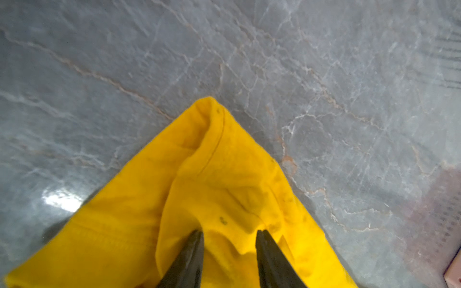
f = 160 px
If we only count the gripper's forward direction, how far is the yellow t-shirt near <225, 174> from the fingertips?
Something like 0.3 inches.
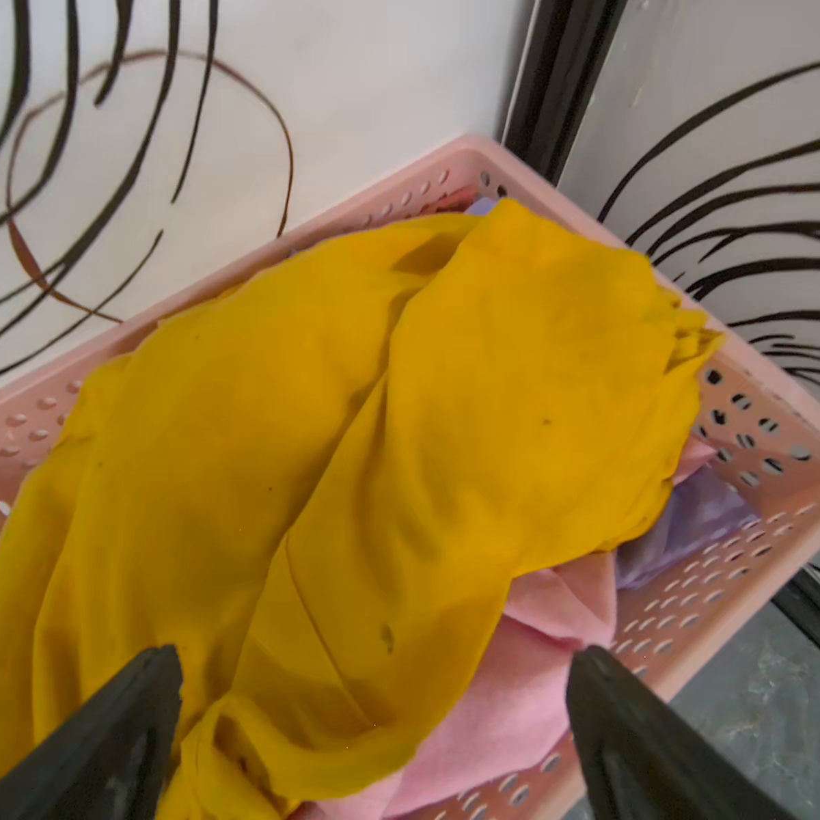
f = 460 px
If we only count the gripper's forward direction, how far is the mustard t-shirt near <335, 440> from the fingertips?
Something like 2.7 inches.
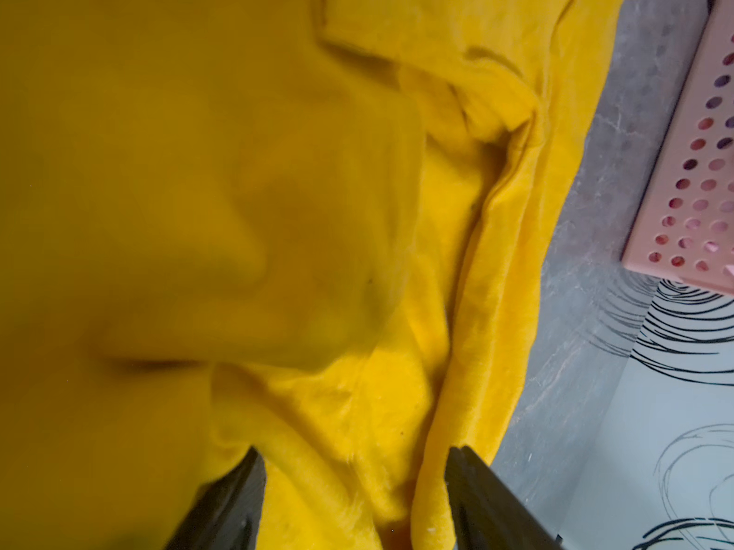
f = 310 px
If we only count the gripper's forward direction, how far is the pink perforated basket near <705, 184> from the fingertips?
Something like 7.8 inches.
